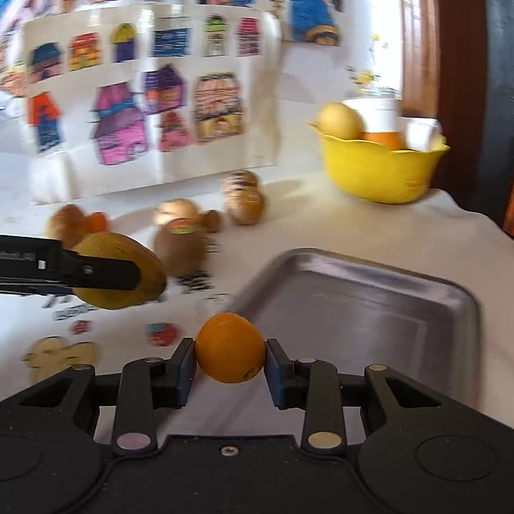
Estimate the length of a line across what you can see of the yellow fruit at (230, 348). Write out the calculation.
Real size ≈ 2.8 cm
Edge pixels: (230, 313), (230, 383)
Apparent size = 383 - 313 = 70 px
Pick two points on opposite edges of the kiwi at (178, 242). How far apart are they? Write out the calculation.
Real size ≈ 5.2 cm
Edge pixels: (171, 221), (190, 273)
Apparent size = √((190 - 171)² + (273 - 221)²) = 55 px
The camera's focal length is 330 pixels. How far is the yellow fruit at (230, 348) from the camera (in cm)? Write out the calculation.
Distance from the camera = focal length × real size / apparent size = 330 × 2.8 / 70 = 13.2 cm
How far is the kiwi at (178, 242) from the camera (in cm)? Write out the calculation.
Distance from the camera = focal length × real size / apparent size = 330 × 5.2 / 55 = 31.2 cm
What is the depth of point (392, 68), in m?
0.43
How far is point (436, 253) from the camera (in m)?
0.32
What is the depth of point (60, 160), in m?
0.37
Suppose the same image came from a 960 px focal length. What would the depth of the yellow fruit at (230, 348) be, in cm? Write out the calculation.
Distance from the camera = focal length × real size / apparent size = 960 × 2.8 / 70 = 38.4 cm
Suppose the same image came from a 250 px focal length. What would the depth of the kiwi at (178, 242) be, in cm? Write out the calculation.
Distance from the camera = focal length × real size / apparent size = 250 × 5.2 / 55 = 23.6 cm
